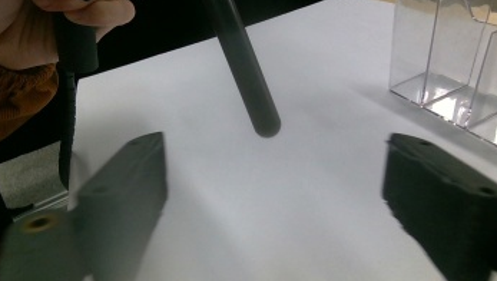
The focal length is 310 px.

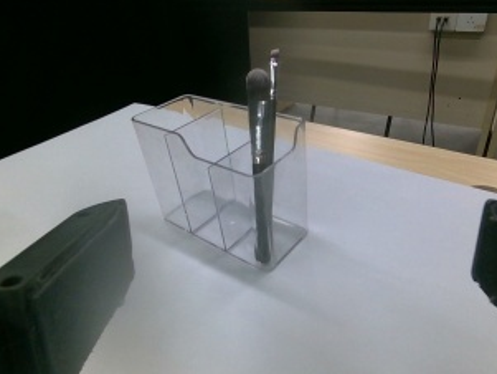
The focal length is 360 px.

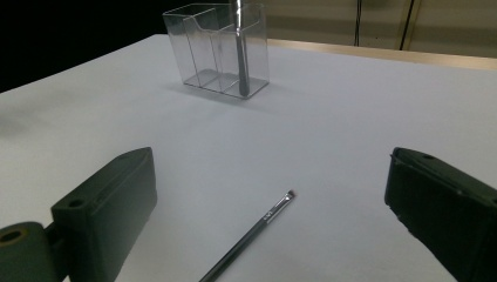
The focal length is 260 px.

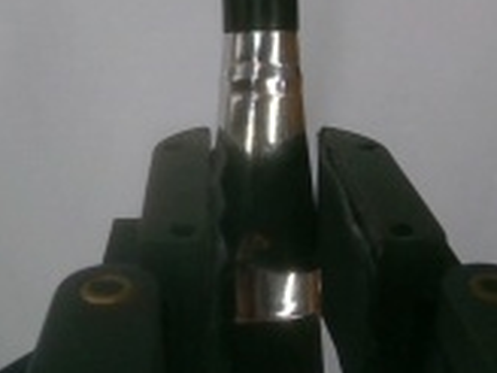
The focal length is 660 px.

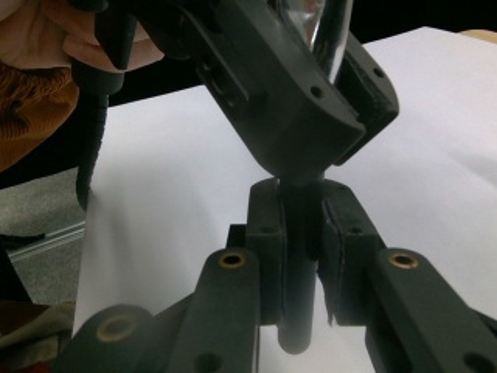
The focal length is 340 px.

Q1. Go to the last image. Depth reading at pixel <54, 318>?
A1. 36.5 cm

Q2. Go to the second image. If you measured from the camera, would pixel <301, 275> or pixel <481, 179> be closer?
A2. pixel <301, 275>

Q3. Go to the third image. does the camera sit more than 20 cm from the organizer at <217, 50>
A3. yes

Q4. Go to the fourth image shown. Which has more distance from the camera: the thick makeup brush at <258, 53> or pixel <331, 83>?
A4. pixel <331, 83>

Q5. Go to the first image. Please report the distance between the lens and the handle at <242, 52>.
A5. 12.2 cm

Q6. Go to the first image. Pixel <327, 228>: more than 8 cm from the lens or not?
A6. yes

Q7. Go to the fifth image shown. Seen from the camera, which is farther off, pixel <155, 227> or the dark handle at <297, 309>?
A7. pixel <155, 227>

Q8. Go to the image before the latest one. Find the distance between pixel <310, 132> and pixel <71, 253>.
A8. 8.5 cm

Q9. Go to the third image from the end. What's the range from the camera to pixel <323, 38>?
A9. 149.4 cm

